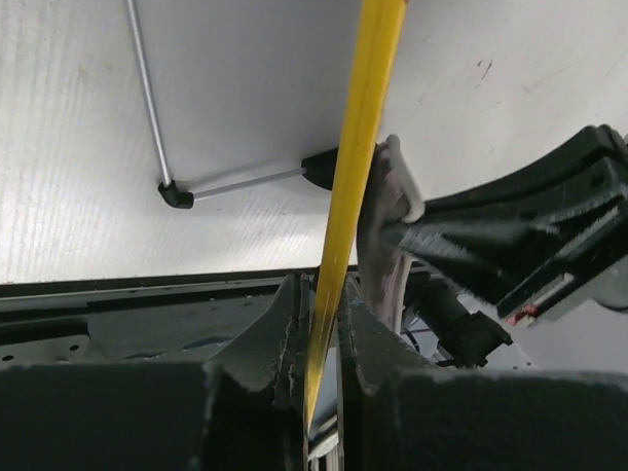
How far must the end effector move forward until its tips are level with the thin metal rod at (137, 48)? -> approx. 0.113 meters
What is the fingertip distance to the yellow strip? -> approx. 0.096 meters
How far to the side of the end effector does the thin metal rod at (137, 48) lie? -> 0.088 meters left
